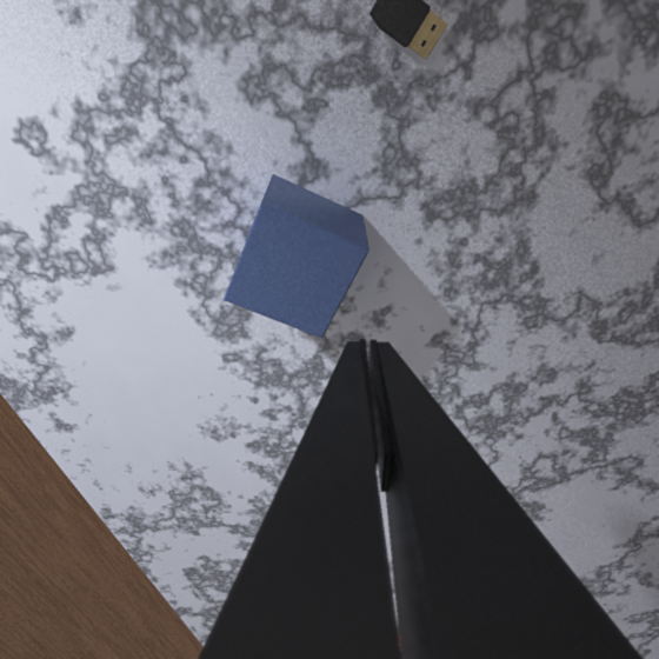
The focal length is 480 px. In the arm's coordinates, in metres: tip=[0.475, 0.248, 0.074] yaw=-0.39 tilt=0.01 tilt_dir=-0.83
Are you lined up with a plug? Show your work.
Plug: at (410, 24)
Going straight down, the gripper lands at: (352, 242)
Gap right in the image ≈ 0.020 m
Gap up in the image ≈ 0.074 m
Image right, in the arm's axes = (cos(yaw), sin(yaw)) = (cos(-0.39), sin(-0.39)) = (0.925, -0.380)
Image up, in the arm's axes = (-sin(yaw), cos(yaw)) = (0.380, 0.925)
Move = gap right · image right + gap up · image up = 0.020 · (0.925, -0.380) + 0.074 · (0.380, 0.925) = (0.047, 0.061) m
Goal = tip + move = (0.475, 0.248) + (0.047, 0.061) = (0.522, 0.309) m
Distance to move = √(0.047² + 0.061²) = 0.077 m
Lined up (within 0.02 m)? 0.077 ≥ 0.02, so no
